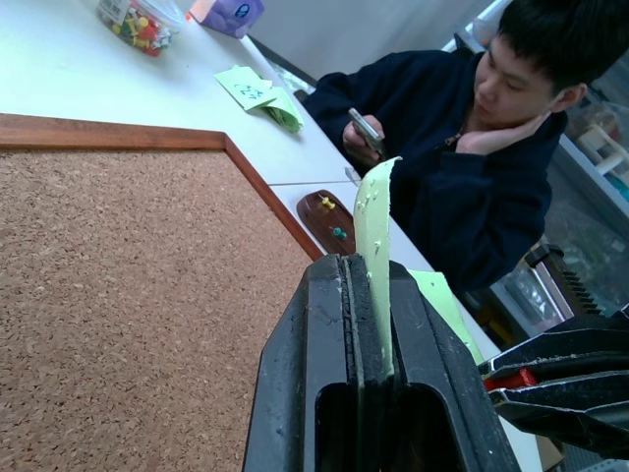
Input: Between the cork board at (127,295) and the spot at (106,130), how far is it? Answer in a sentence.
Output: The vector from the spot at (106,130) to the cork board at (127,295) has a length of 10.6 centimeters.
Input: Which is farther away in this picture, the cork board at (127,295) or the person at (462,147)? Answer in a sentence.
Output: Of the cork board at (127,295) and the person at (462,147), the one with the larger depth is the person.
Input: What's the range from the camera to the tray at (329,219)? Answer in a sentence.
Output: The tray at (329,219) is at a depth of 37.7 centimeters.
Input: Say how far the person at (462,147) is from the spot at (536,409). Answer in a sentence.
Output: As the crow flies, the person at (462,147) to the spot at (536,409) is 69.5 centimeters.
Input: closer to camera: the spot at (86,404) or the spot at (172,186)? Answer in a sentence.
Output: Between the spot at (86,404) and the spot at (172,186), the one closer to the camera is the spot at (86,404).
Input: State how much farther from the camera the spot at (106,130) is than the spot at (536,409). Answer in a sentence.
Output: Taking the spot at (536,409) as the reference, the spot at (106,130) is farther away by 11.0 centimeters.
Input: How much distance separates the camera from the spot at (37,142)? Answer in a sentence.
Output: The spot at (37,142) appears at a camera distance of 16.5 centimeters.
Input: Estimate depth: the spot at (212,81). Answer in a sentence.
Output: Measured from the camera, the spot at (212,81) is 41.7 centimeters away.
